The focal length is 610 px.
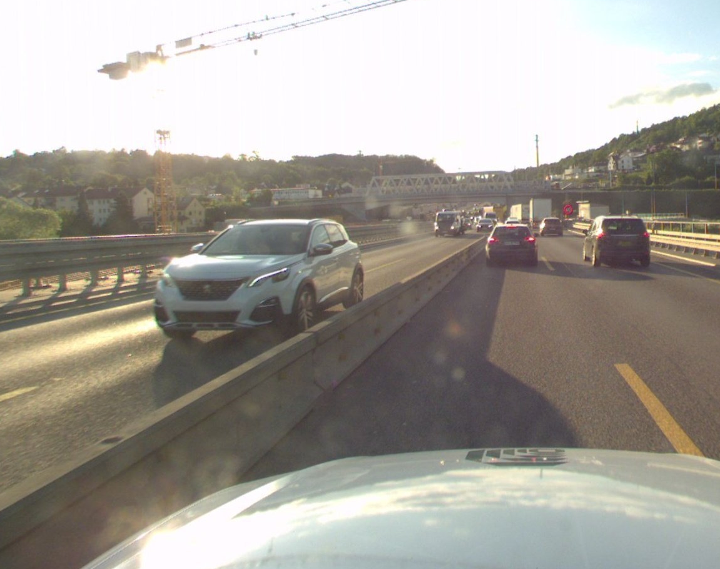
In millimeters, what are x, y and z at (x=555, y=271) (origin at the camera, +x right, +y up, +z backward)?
(5830, 331, -17131)

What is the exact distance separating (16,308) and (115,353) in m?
6.22

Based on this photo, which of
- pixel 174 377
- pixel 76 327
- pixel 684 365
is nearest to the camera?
pixel 684 365

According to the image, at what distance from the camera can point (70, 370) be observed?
293 inches

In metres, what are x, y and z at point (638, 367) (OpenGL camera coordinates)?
(2.80, -0.85, -5.70)

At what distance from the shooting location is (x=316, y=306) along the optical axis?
9.16 m

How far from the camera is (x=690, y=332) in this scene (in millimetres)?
7400

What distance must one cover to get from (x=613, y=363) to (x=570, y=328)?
2.13 m

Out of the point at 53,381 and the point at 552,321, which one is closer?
the point at 53,381

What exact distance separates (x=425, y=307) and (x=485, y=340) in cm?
318

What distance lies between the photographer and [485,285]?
13868 millimetres

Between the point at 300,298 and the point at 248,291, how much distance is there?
0.70 meters

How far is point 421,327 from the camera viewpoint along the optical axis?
8.94 m

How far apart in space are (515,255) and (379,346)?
1174 cm

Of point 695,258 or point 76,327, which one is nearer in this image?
point 76,327

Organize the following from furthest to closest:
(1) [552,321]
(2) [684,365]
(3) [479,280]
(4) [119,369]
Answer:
(3) [479,280] > (1) [552,321] > (4) [119,369] > (2) [684,365]

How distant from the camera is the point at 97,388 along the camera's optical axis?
6596 millimetres

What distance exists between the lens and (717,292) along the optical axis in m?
11.0

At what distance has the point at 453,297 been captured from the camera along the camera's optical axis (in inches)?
478

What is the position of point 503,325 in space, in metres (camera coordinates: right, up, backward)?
(2.14, -0.60, -8.66)

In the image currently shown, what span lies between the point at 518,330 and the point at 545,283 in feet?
20.5

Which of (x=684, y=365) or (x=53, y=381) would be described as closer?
(x=684, y=365)

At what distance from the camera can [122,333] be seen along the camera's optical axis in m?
9.81
